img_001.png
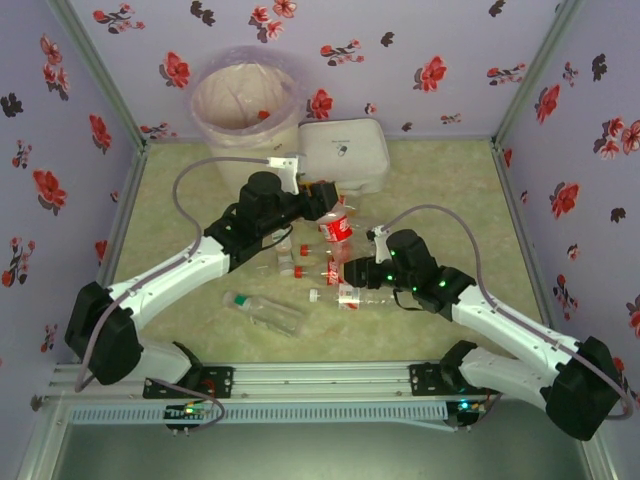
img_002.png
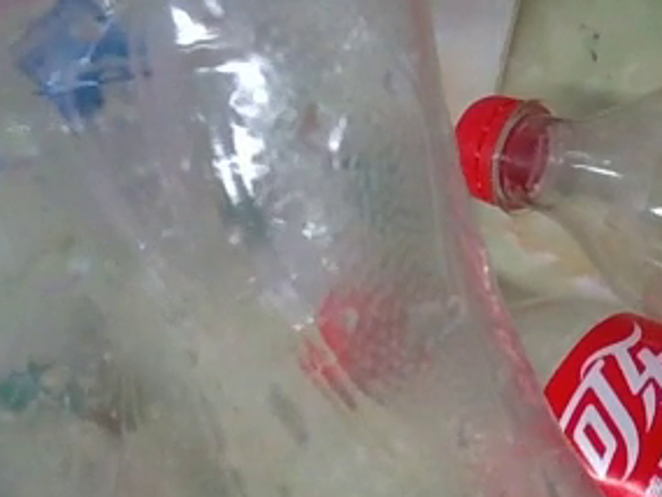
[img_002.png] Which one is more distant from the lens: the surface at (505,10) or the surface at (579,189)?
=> the surface at (505,10)
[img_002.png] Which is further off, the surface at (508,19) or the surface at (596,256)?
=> the surface at (508,19)
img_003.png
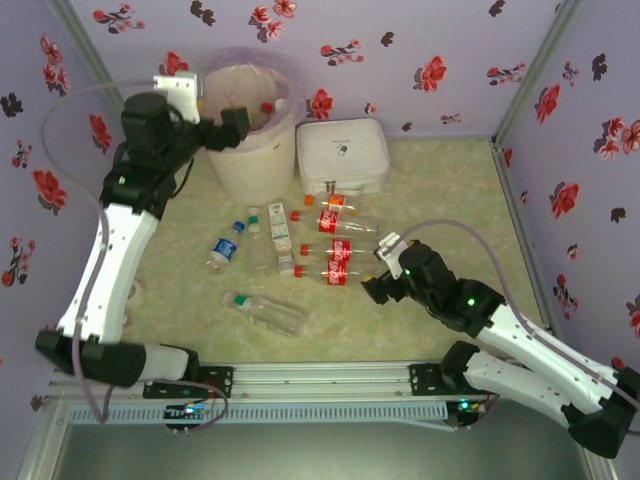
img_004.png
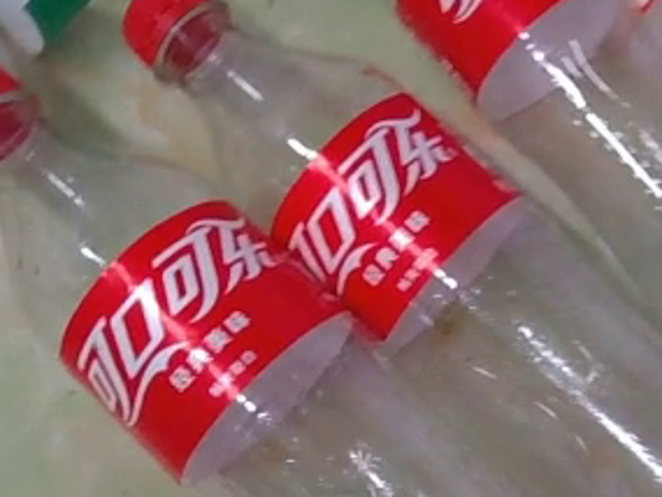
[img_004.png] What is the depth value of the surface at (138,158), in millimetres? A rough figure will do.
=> ~253 millimetres
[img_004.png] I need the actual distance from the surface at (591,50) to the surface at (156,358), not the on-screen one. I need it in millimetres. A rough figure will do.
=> ~160 millimetres
